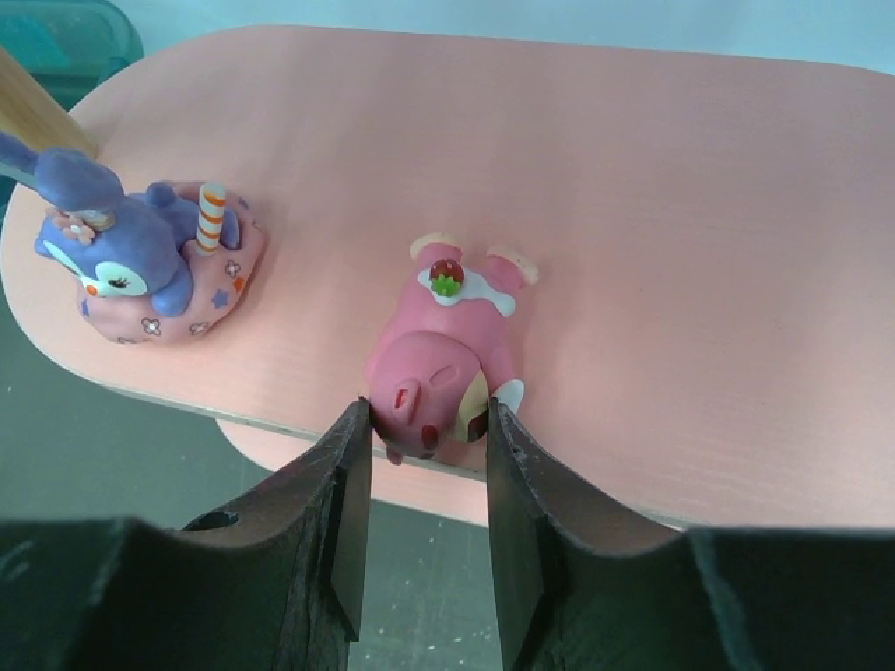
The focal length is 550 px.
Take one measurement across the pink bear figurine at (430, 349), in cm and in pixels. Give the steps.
Physical size ~ 3.8 cm
Edge pixels: (378, 343), (510, 359)
Apparent size = sqrt((510 - 378)**2 + (359 - 343)**2) = 133 px
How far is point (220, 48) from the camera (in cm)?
24.8
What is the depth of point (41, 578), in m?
0.032
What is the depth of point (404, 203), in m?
0.201
